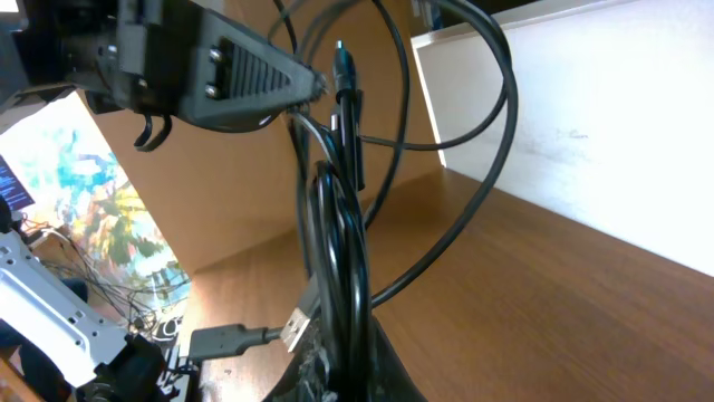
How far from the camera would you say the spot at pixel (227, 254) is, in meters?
Approx. 1.037 m
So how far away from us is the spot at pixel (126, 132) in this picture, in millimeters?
Approx. 866 mm
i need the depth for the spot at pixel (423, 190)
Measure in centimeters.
Approx. 102.7 cm
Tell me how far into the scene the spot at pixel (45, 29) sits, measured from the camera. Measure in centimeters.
Approx. 24.8 cm
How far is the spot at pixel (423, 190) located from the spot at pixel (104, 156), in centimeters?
Approx. 224.6 cm
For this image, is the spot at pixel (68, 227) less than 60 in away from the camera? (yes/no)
No
